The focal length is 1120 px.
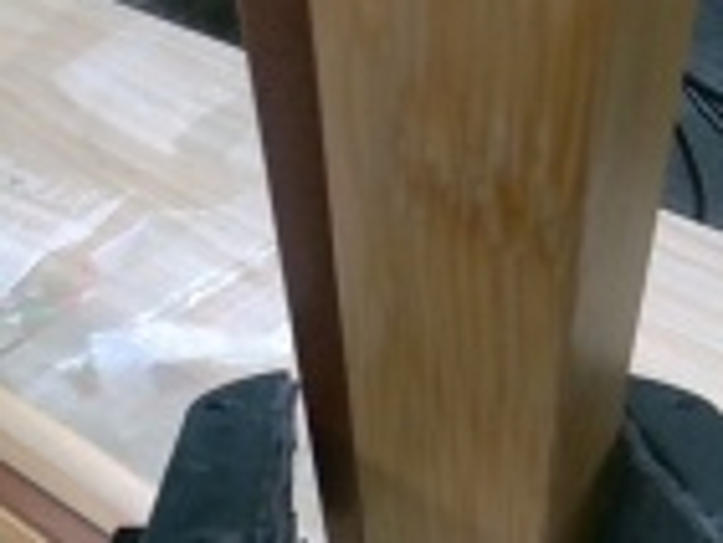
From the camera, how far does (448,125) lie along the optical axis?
0.224 feet

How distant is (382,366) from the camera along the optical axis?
8.3 cm

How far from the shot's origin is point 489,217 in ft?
0.232

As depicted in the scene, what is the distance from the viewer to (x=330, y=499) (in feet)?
0.318

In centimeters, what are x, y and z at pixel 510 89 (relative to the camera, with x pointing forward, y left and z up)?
(6.5, -0.8, 1.0)

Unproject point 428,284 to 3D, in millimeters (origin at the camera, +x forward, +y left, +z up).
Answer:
(76, -4, -1)

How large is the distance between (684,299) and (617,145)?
0.319 metres

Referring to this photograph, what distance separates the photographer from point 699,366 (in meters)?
0.348

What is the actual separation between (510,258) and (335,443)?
0.028 metres

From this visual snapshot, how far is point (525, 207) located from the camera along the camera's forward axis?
0.069 metres

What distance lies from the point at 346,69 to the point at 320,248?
0.60 inches

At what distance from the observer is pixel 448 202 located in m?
0.072

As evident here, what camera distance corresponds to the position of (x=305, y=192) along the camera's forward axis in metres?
0.078

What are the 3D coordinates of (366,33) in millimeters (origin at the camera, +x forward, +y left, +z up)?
(67, 0, 14)

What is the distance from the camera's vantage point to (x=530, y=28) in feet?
0.204
